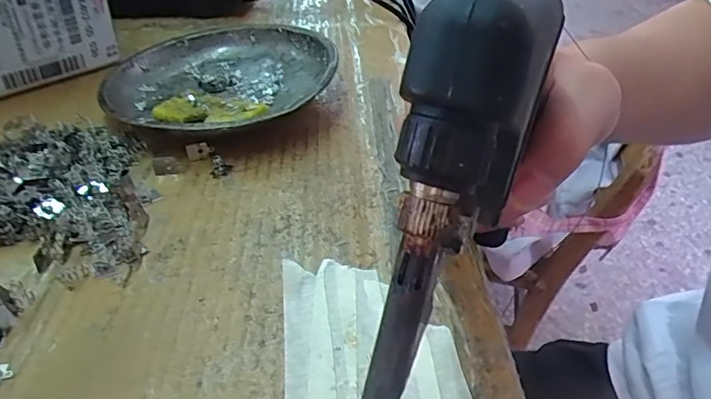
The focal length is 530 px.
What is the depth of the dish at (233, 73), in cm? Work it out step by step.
Edge pixels: (97, 101), (338, 61)
Actual size ≈ 15.5 cm
Apparent size = √((338 - 97)² + (101 - 61)²) = 244 px
Distance = focal length · actual size / apparent size = 530 · 15.5 / 244 = 33.7 cm
